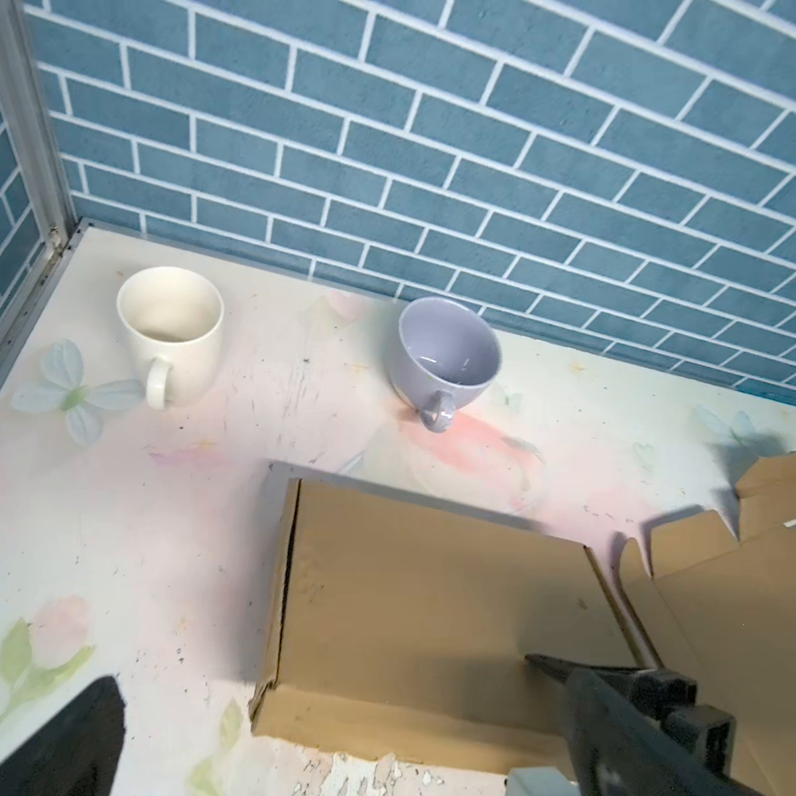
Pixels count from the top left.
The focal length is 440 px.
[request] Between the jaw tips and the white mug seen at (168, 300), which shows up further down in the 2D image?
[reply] the jaw tips
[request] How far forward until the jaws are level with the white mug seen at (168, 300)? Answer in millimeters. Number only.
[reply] 355
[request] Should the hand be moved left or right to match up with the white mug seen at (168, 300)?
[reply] left
